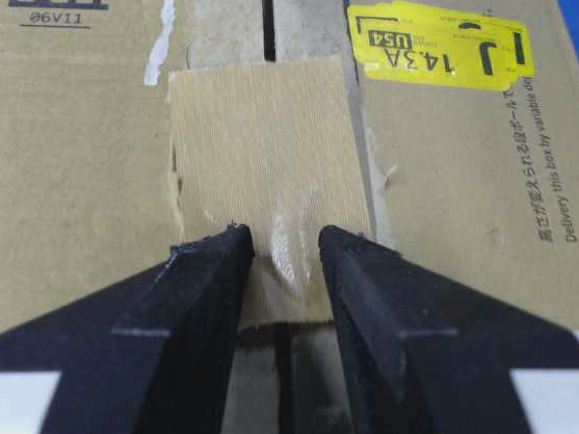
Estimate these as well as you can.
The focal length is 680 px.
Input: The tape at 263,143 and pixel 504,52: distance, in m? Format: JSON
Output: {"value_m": 0.090}
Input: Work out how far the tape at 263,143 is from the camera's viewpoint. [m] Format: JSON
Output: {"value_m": 0.188}
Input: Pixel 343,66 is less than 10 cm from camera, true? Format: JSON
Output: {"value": false}
